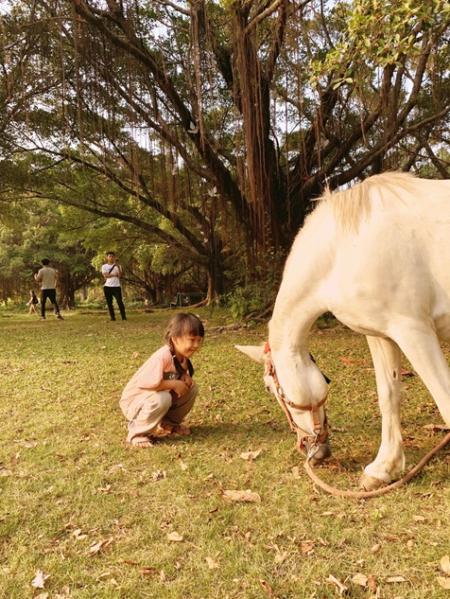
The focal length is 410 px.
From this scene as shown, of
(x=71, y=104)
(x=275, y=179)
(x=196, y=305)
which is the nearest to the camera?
(x=275, y=179)

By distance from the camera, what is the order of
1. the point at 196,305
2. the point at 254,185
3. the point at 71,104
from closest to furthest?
the point at 254,185, the point at 71,104, the point at 196,305

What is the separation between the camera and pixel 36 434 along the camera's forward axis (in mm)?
3325

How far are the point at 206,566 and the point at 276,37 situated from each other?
6.87 metres

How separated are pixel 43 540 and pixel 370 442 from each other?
220 cm

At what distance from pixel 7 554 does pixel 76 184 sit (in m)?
12.2

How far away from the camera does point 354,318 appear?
2201mm

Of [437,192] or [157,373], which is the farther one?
[157,373]

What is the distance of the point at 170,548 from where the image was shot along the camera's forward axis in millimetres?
1903

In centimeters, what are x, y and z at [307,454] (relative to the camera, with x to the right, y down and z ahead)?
(50, 94, 251)

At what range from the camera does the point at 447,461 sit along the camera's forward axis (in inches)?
104

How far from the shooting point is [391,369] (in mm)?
2532

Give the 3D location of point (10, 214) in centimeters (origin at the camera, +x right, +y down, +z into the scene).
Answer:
(-728, -289, 1413)

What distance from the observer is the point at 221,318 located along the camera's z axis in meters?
10.0

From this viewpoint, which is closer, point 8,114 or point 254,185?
point 254,185

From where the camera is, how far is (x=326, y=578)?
5.50 feet

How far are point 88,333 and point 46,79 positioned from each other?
526 centimetres

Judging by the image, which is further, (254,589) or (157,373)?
(157,373)

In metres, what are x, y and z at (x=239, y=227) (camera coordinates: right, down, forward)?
(0.29, -1.43, 8.24)

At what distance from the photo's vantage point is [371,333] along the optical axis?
2.26 metres

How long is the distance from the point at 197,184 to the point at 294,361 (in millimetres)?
7375

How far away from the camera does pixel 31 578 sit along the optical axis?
1.73 metres

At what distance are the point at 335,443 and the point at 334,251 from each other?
61.2 inches
